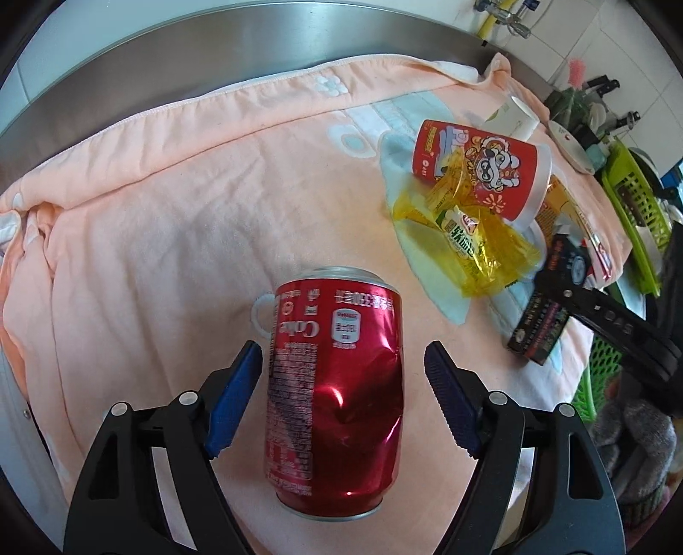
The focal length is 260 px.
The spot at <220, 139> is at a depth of 19 centimetres.
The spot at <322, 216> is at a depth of 19 centimetres.
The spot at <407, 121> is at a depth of 28 centimetres.
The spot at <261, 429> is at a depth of 13 centimetres.
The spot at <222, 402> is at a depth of 7 centimetres.
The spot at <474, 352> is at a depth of 18 centimetres.
